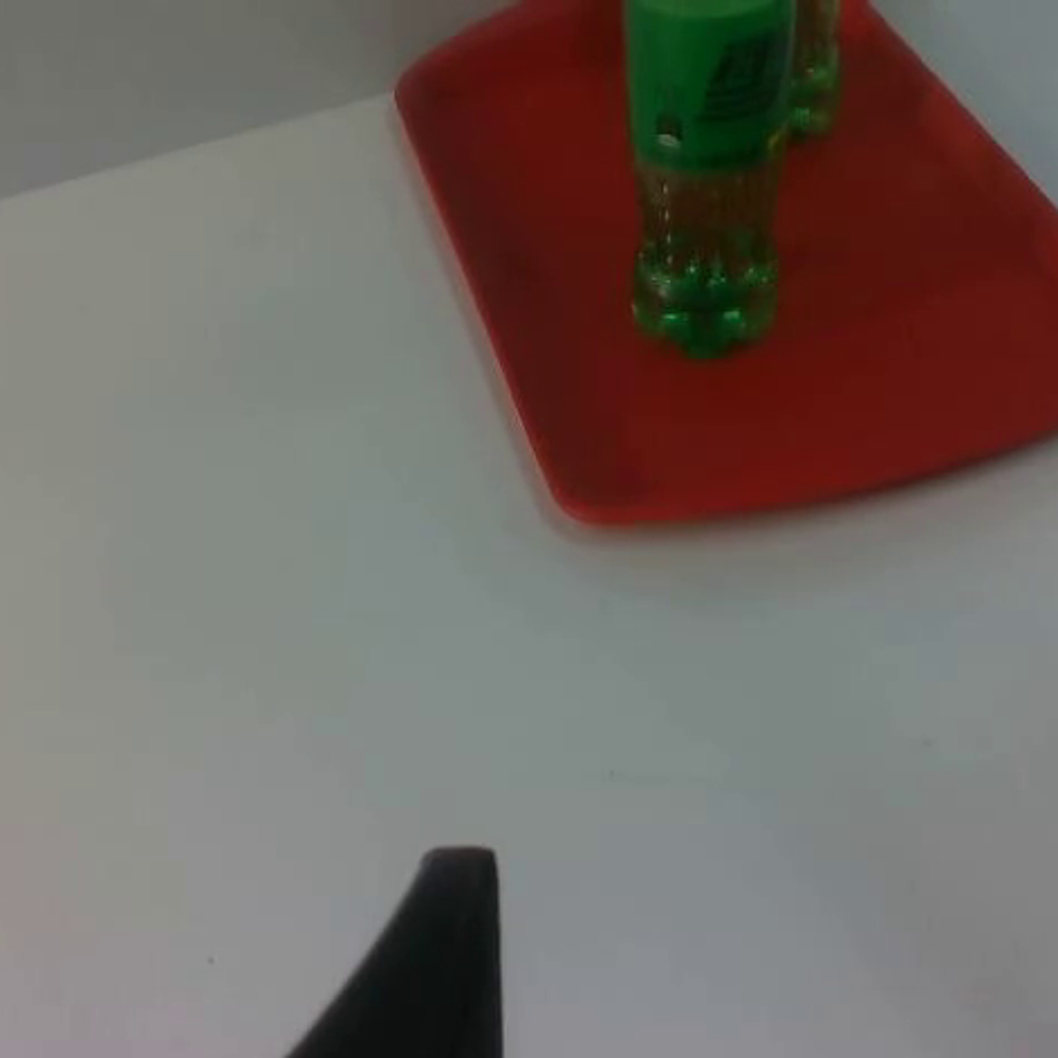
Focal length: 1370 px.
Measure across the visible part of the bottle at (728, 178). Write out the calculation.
Real size ≈ 5.4 cm
Opposite edges: (637, 178), (778, 178)
Size in pixels = 778 - 637 = 141 px
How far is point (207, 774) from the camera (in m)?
0.478
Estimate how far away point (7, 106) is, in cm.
67.5
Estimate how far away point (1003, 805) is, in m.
0.443
